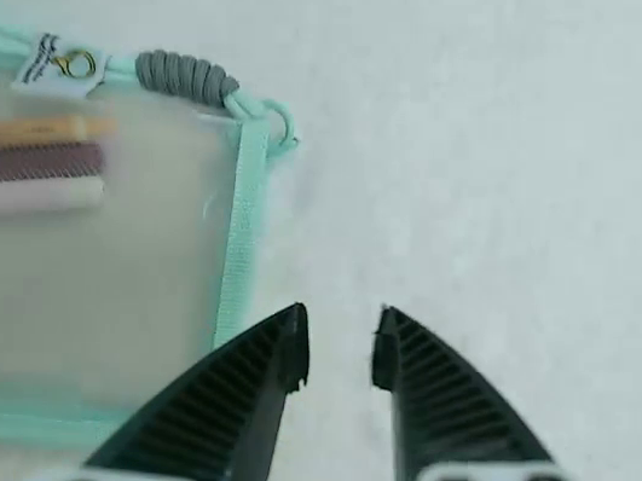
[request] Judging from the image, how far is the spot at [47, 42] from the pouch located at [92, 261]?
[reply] around 9.5 cm
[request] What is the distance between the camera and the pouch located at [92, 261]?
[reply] around 22.6 cm
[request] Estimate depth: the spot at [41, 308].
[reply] around 22.2 cm
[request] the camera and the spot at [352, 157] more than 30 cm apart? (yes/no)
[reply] no
